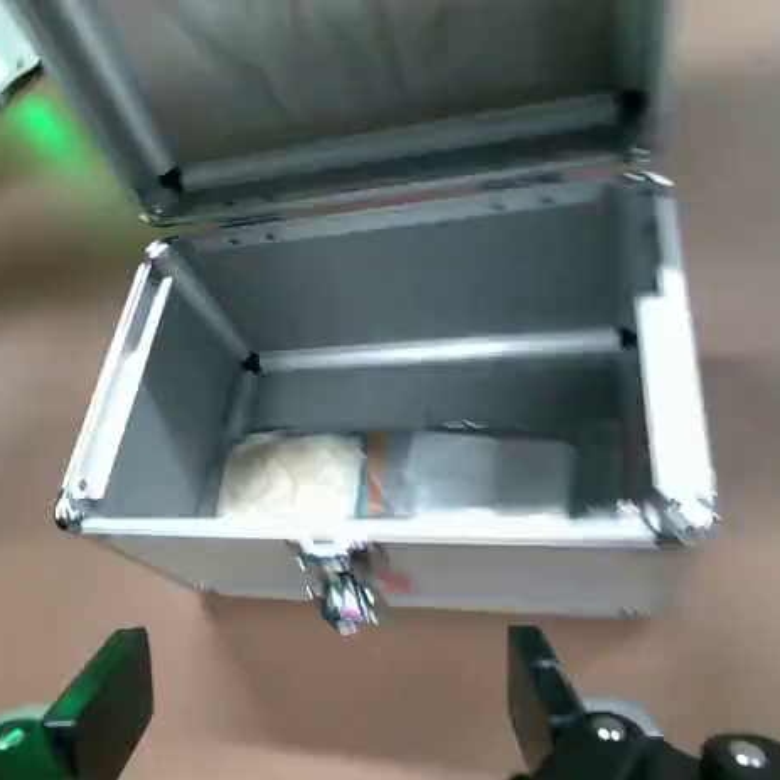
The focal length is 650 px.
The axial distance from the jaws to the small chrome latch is 7.7 cm.
